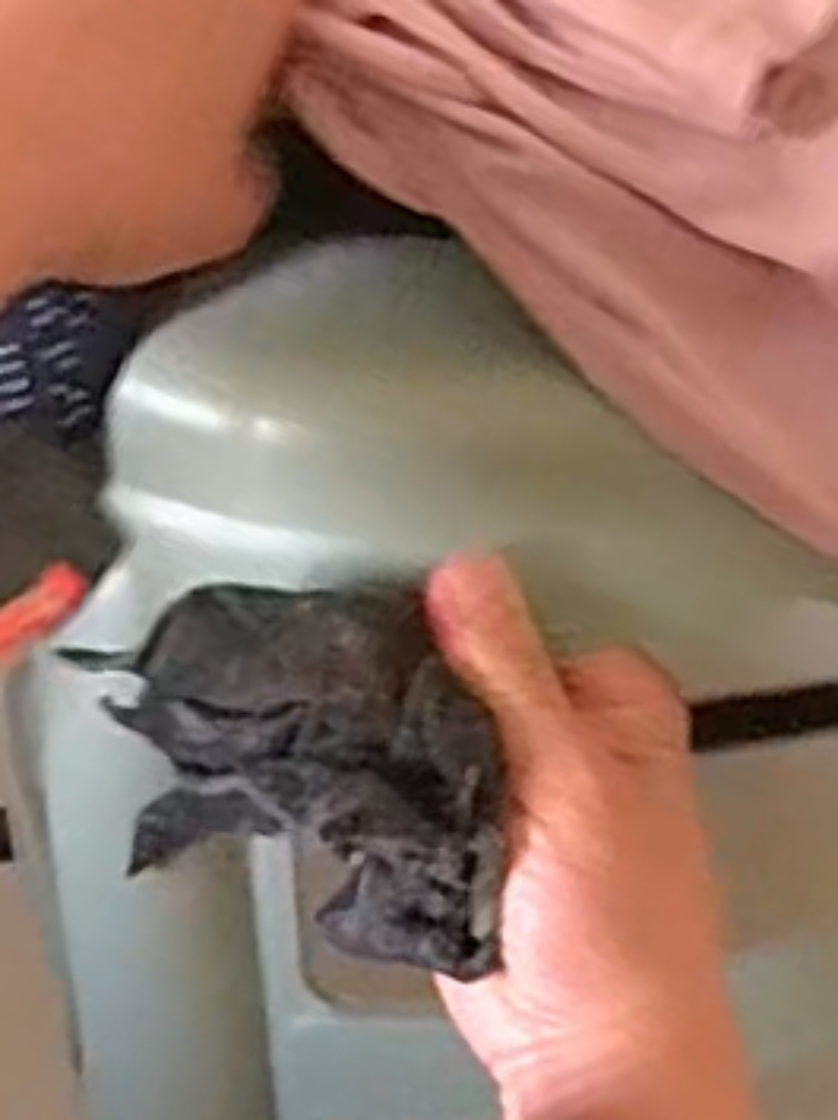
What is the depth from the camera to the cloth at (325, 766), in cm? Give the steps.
Edge pixels: (111, 715), (493, 718)
Physical span across the view ≈ 7.6 cm
Span in the image = √((493 − 111)² + (718 − 715)²) = 382 px
Focal length ≈ 1760 px
Distance from the camera = focal length × physical span / span in the image = 1760 × 7.6 / 382 = 35.0 cm
